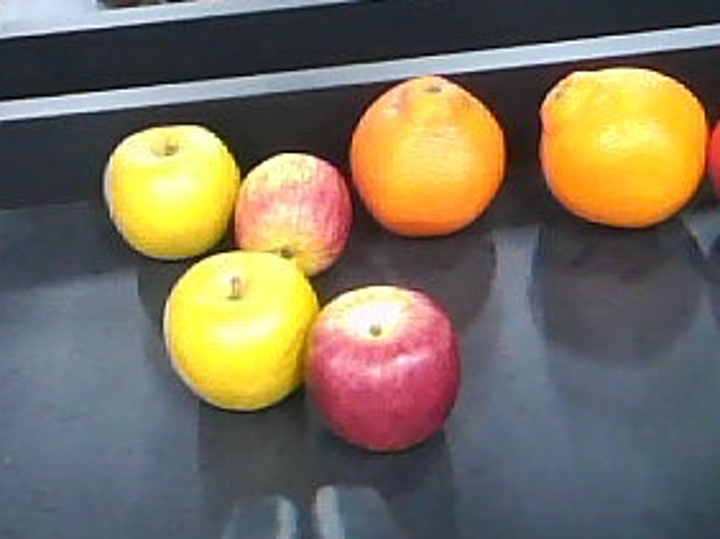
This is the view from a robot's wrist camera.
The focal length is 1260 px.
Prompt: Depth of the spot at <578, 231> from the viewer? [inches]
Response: Close to 29.7 inches.

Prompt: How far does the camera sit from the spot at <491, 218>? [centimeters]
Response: Somewhere near 77.1 centimeters.

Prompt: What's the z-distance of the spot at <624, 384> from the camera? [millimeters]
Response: That's 656 millimeters.

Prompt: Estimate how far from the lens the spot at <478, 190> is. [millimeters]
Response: Looks like 729 millimeters.

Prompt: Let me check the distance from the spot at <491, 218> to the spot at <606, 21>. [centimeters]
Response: I get 19.5 centimeters.

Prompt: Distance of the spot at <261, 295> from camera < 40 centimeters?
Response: no

